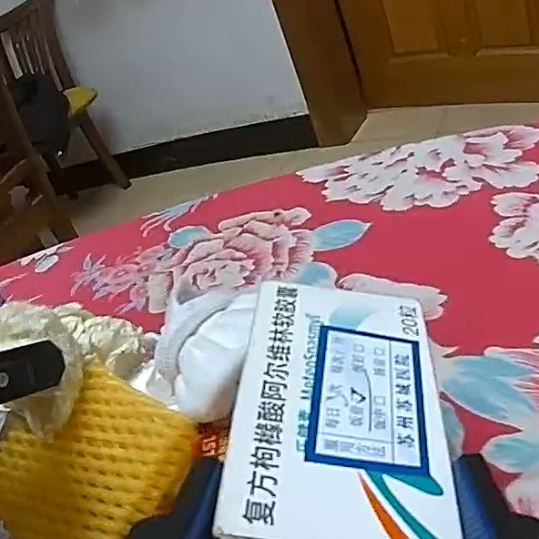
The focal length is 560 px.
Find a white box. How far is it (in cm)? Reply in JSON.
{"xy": [336, 493], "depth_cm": 10.6}
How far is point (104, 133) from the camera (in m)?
2.063
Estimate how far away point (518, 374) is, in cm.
22.5
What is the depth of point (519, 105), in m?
1.709
